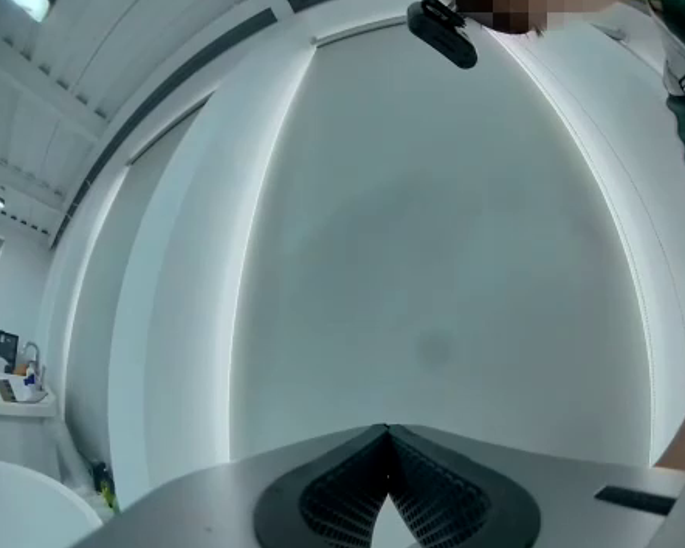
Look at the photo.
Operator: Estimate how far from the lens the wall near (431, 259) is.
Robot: The camera is 36.5 cm from the wall near (431, 259).
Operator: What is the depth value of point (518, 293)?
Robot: Maybe 28.8 cm.
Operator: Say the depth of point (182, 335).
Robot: Its depth is about 40.2 cm.
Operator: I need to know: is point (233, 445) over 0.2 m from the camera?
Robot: yes
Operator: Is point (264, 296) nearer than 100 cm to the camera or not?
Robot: yes
